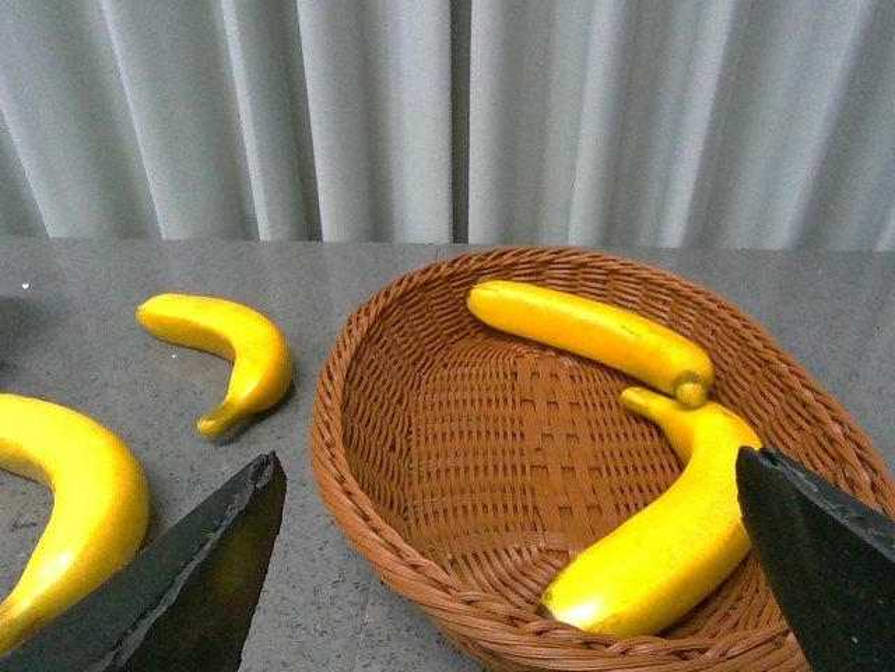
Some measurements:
<question>The banana seen at [53, 447] vs. the basket seen at [480, 454] — which is nearer the gripper?</question>
<answer>basket</answer>
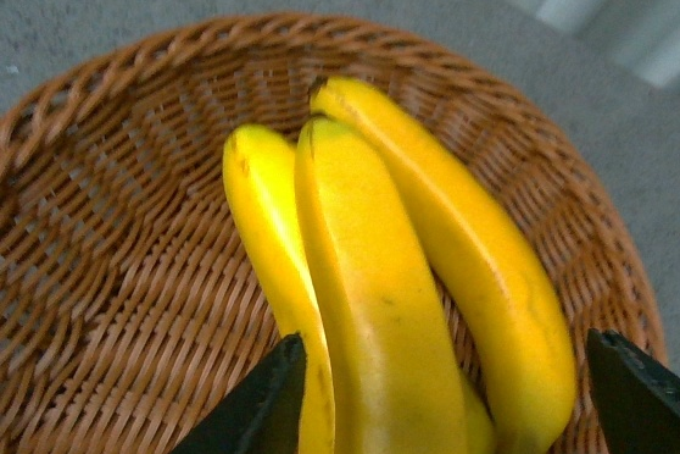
<question>The basket seen at [137, 314] vs. the banana seen at [489, 267] — which is nearer the gripper?</question>
<answer>banana</answer>
